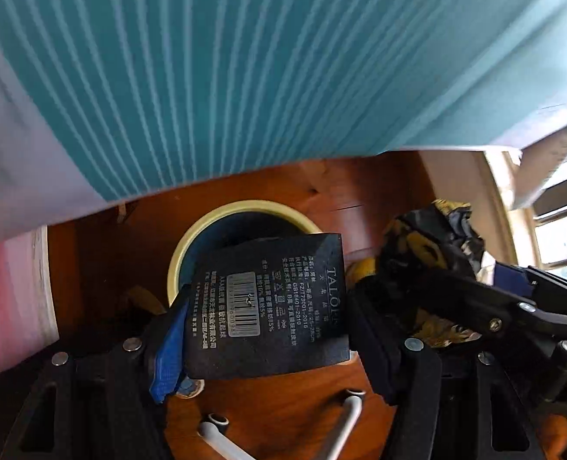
### From the camera's viewpoint, is pixel (193, 334) closer in than pixel (237, 182)? Return a boolean.
true

### From the camera's viewpoint, is pixel (348, 259) closer in than pixel (212, 399)? Return a boolean.
false

### From the camera's viewpoint, is pixel (362, 265) closer in than pixel (158, 345)? Return a boolean.
false

### Tell me how far it is between pixel (237, 182) and pixel (348, 259). (in mm) A rough figure will do. Just the number.
335

### distance from pixel (212, 399) to pixel (362, 265)? (in mm) A rough figure will do. Just the number.
485

### I need the actual distance from pixel (158, 345) to pixel (361, 347), not the on-screen one. (in mm) A rough figure will do. Just the number.
73

### Say the depth of pixel (361, 347). (in mm) A rough figure will do. Just the number.
92

